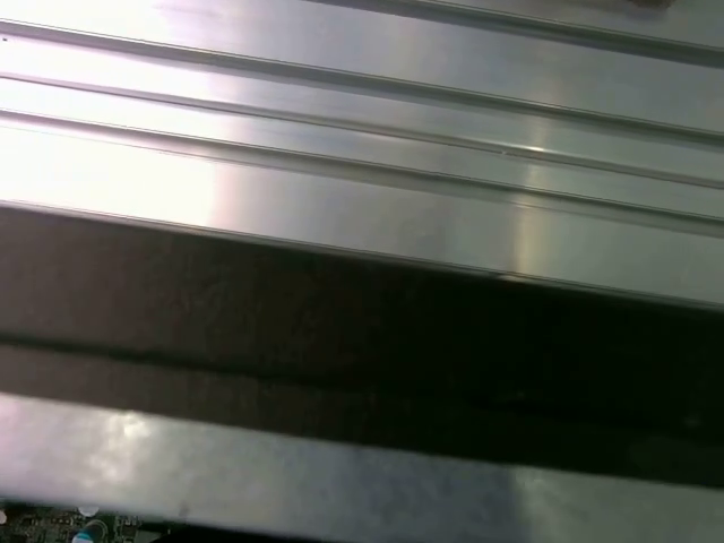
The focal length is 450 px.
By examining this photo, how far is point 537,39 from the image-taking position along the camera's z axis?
20.4 cm

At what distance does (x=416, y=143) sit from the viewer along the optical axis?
202 millimetres

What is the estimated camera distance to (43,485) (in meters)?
0.172

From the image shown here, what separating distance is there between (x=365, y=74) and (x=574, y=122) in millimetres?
98

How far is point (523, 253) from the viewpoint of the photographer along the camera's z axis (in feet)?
0.664

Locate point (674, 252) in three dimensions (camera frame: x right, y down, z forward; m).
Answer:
(0.142, -0.011, 0.201)

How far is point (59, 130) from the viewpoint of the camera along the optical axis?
0.649 ft

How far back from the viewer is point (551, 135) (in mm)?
203

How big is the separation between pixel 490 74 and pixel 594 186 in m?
0.069

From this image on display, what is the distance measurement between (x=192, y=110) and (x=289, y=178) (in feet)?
0.173

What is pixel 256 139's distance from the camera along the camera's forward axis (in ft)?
0.654

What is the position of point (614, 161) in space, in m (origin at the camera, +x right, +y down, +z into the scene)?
(0.116, -0.053, 0.202)

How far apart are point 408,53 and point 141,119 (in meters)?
0.123

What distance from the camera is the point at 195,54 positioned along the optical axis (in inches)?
7.77

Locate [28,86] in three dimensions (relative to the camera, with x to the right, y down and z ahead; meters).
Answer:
(-0.148, -0.085, 0.197)

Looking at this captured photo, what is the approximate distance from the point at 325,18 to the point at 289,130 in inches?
2.10

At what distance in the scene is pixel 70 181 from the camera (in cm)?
19.7

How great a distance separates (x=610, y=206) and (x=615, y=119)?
0.130 ft
